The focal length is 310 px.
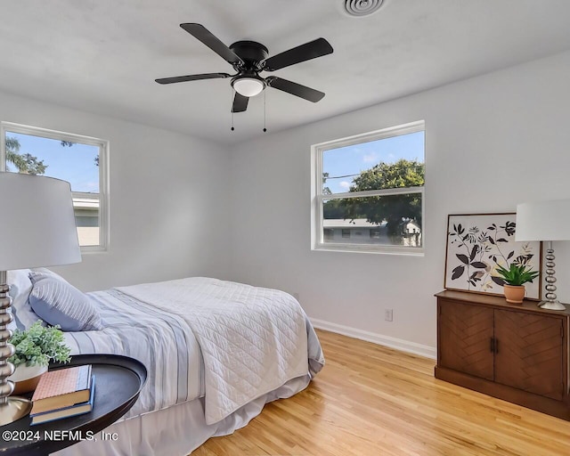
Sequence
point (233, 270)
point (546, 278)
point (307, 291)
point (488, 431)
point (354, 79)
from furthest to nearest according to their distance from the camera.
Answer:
point (233, 270) > point (307, 291) > point (354, 79) > point (546, 278) > point (488, 431)

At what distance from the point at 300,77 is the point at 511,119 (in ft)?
5.83

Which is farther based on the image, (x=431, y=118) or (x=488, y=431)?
(x=431, y=118)

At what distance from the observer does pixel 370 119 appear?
11.1 feet

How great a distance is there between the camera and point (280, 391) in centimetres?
227

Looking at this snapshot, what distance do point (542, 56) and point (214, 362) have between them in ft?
10.6

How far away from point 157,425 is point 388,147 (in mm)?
3175

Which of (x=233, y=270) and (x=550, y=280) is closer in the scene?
(x=550, y=280)

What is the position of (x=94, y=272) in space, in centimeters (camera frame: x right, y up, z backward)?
(-214, -50, -350)

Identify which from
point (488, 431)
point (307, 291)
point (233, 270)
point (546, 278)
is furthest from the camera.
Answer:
point (233, 270)

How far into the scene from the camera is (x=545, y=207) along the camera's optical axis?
2.10m

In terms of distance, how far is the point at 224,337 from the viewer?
193 cm

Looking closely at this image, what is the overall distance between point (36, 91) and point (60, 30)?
1.26 meters

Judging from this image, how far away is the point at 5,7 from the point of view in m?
1.83

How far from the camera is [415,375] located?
8.54 ft

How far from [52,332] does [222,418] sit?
3.51 feet

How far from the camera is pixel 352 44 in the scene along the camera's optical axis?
87.3 inches

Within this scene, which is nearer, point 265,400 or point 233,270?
point 265,400

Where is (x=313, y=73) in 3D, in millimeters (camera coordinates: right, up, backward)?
(237, 1306, -2633)

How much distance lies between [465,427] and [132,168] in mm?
4049

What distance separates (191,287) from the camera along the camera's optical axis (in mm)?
2811

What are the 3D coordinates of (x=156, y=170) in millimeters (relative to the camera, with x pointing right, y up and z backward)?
(-1678, 749, -4062)

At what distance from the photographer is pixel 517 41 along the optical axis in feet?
7.16
